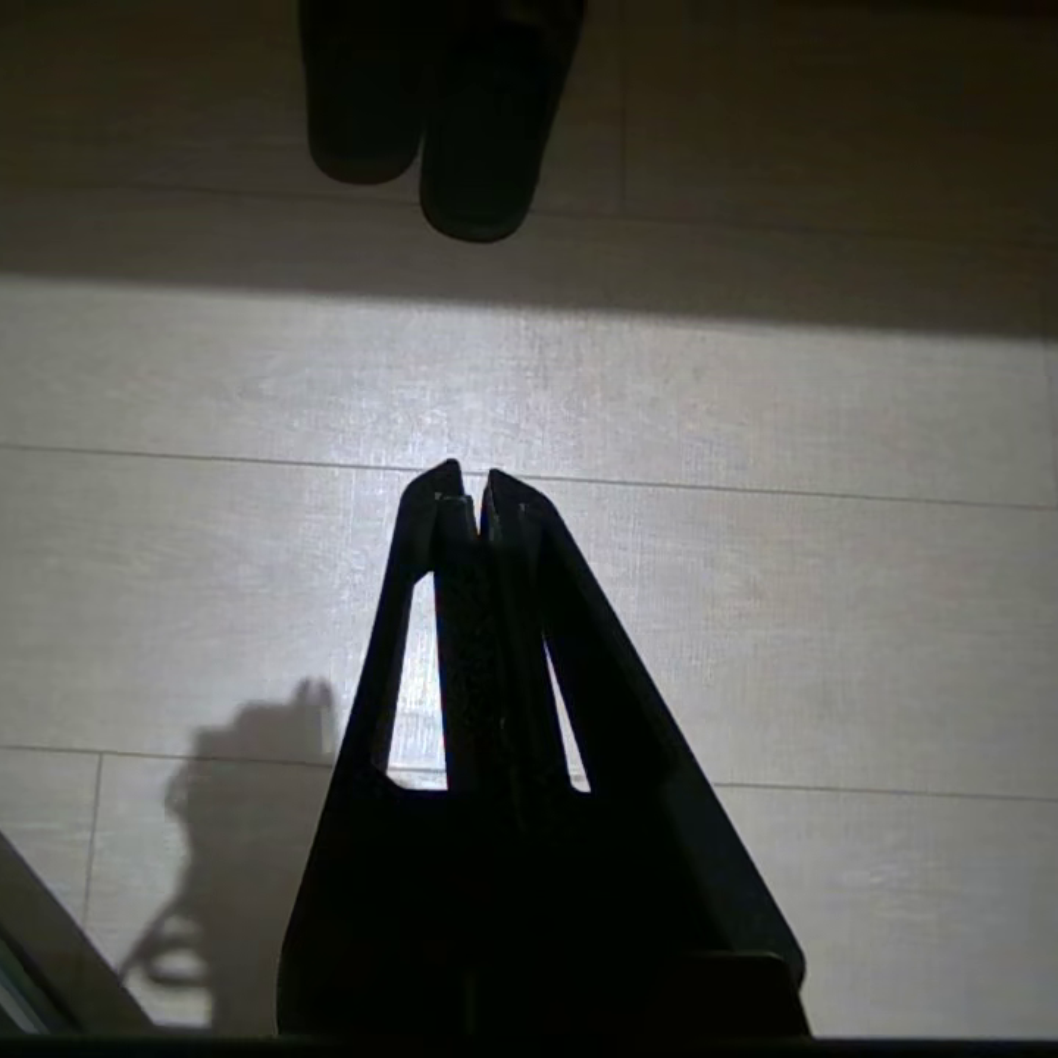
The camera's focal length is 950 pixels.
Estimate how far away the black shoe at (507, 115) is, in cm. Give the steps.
Physical span: about 8.4 cm
Edge pixels: (435, 95), (549, 127)
Span in the image = sqrt((549 - 435)^2 + (127 - 95)^2) = 118 px
Distance from the camera = focal length * physical span / span in the image = 950 * 8.4 / 118 = 67.6 cm
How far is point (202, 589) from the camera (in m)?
0.62
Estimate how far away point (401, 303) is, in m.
0.66
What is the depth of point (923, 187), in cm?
68.6
